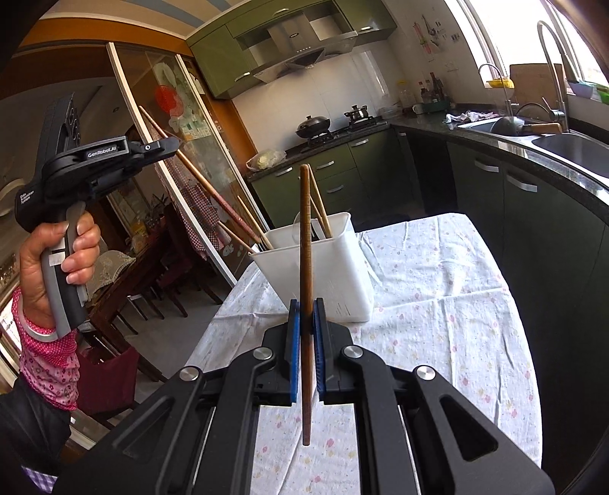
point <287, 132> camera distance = 214.3 cm
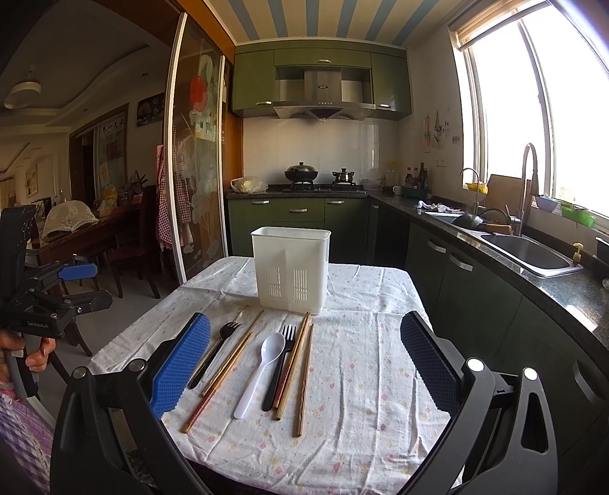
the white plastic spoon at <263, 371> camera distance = 30.9 cm
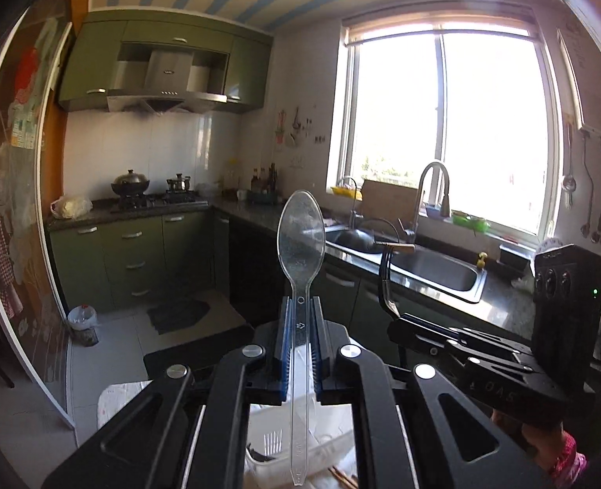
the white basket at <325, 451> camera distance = 17.9 cm
